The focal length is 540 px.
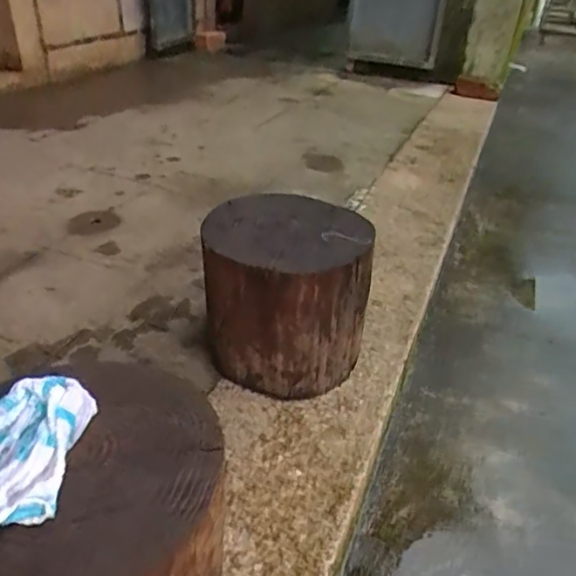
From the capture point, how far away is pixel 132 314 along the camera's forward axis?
1089 millimetres

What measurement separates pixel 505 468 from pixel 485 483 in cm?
5.3

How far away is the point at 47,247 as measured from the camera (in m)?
1.32

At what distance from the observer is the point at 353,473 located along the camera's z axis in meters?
0.77

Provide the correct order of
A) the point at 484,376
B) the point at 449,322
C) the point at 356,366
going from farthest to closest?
the point at 449,322 > the point at 484,376 > the point at 356,366

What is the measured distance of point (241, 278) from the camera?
0.78m

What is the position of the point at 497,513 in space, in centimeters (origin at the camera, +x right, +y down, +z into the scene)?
(32.7, 35.3, 84.2)

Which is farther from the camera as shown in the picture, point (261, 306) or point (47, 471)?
point (261, 306)

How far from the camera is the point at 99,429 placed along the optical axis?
0.50 metres

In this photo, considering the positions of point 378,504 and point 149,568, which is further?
point 378,504

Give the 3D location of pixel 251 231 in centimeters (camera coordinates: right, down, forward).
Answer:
(-6.1, -9.5, 90.7)

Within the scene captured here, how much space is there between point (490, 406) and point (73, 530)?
83.9cm

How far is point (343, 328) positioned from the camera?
854 millimetres

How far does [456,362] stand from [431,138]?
5.029ft

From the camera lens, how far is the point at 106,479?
1.479ft

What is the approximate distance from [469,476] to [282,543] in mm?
384

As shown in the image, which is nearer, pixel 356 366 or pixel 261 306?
pixel 261 306

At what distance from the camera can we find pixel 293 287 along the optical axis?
2.489ft

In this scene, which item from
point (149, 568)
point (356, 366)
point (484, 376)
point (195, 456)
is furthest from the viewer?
point (484, 376)

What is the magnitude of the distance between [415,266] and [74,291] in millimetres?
802

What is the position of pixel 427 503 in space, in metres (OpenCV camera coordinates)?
(0.220, 0.340, 0.850)

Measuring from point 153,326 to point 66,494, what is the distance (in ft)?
2.03

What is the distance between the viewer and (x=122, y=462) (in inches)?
18.48
